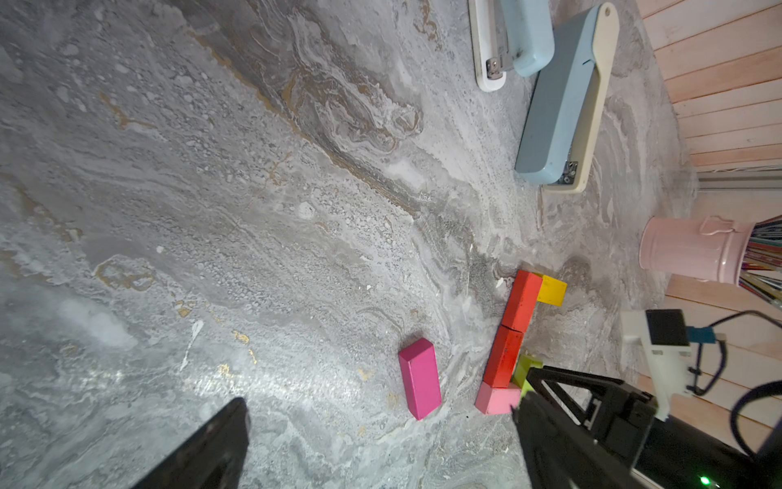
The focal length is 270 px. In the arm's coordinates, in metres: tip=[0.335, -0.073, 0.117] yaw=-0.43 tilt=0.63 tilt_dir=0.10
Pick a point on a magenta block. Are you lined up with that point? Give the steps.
Magenta block: pixel (416, 357)
Going straight down, the gripper lands at: (301, 309)
Gap right in the image ≈ 0.086 m
Gap up in the image ≈ -0.051 m
Image right, in the arm's axes = (cos(yaw), sin(yaw)) = (cos(-0.43), sin(-0.43)) = (0.909, -0.417)
Image up, in the arm's axes = (-sin(yaw), cos(yaw)) = (0.417, 0.909)
Move = gap right * image right + gap up * image up = 0.086 * (0.909, -0.417) + (-0.051) * (0.417, 0.909) = (0.057, -0.082) m
Target = tip + move = (0.335, -0.073) + (0.057, -0.082) = (0.392, -0.155) m
Distance to move = sqrt(0.057^2 + (-0.082)^2) = 0.100 m
Lined up (within 0.02 m)? 0.100 >= 0.02, so no
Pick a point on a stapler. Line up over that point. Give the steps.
Stapler: pixel (568, 97)
Going straight down, the gripper lands at: (301, 309)
Gap right in the image ≈ 0.226 m
Gap up in the image ≈ 0.148 m
Image right, in the arm's axes = (cos(yaw), sin(yaw)) = (cos(-0.43), sin(-0.43)) = (0.909, -0.417)
Image up, in the arm's axes = (-sin(yaw), cos(yaw)) = (0.417, 0.909)
Move = gap right * image right + gap up * image up = 0.226 * (0.909, -0.417) + 0.148 * (0.417, 0.909) = (0.267, 0.040) m
Target = tip + move = (0.335, -0.073) + (0.267, 0.040) = (0.602, -0.033) m
Distance to move = sqrt(0.267^2 + 0.040^2) = 0.270 m
Already lined up (within 0.02 m)? 0.270 >= 0.02, so no
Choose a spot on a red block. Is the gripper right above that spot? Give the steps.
Red block: pixel (522, 301)
Going straight down, the gripper lands at: (301, 309)
Gap right in the image ≈ 0.221 m
Gap up in the image ≈ -0.032 m, after correcting for the viewing angle (in raw pixels, the point is above the landing spot)
Image right, in the arm's axes = (cos(yaw), sin(yaw)) = (cos(-0.43), sin(-0.43)) = (0.909, -0.417)
Image up, in the arm's axes = (-sin(yaw), cos(yaw)) = (0.417, 0.909)
Move = gap right * image right + gap up * image up = 0.221 * (0.909, -0.417) + (-0.032) * (0.417, 0.909) = (0.188, -0.121) m
Target = tip + move = (0.335, -0.073) + (0.188, -0.121) = (0.523, -0.194) m
Distance to move = sqrt(0.188^2 + (-0.121)^2) = 0.224 m
Lined up (within 0.02 m)? 0.224 >= 0.02, so no
